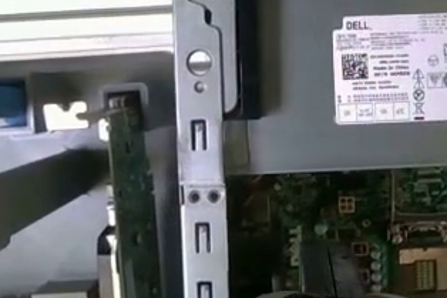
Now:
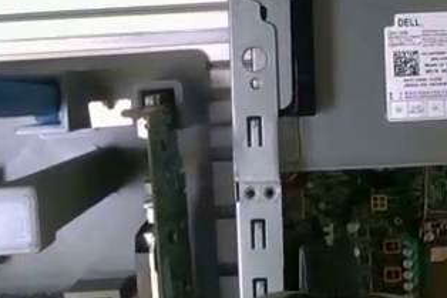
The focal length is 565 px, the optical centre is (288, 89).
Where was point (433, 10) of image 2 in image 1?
[382, 13]
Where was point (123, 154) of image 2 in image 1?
[92, 156]
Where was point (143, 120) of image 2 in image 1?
[104, 122]
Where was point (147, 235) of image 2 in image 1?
[109, 238]
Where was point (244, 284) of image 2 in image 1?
[189, 287]
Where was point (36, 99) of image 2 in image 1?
[1, 100]
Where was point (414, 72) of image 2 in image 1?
[363, 75]
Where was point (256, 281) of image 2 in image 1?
[201, 284]
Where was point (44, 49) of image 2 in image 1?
[14, 50]
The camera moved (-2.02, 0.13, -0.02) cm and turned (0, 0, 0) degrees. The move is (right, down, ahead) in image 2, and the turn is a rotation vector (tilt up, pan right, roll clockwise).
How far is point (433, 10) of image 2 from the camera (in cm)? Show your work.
Same point in image 1: (382, 13)
Lens distortion: small
Corrected for the turn = (382, 13) rotated by (0, 0, 0) degrees = (382, 13)
Parallax in x = 382 - 433 = -51 px
Pixels from centre = 382 - 288 = 94 px
Depth = (focal length * move right - pixels from centre * move ahead) / parallax = (565 * (-2.02) - 94 * (-0.02)) / (-51) = (-1141.3 - (-1.88)) / (-51) = -1139.42 / (-51) = 22.3 cm
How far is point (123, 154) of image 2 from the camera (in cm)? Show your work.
Same point in image 1: (92, 156)
Lens distortion: small
Corrected for the turn = (92, 156) rotated by (0, 0, 0) degrees = (92, 156)
Parallax in x = 92 - 123 = -31 px
Pixels from centre = 92 - 288 = -196 px
Depth = (focal length * move right - pixels from centre * move ahead) / parallax = (565 * (-2.02) - (-196) * (-0.02)) / (-31) = (-1141.3 - 3.92) / (-31) = -1145.22 / (-31) = 36.9 cm
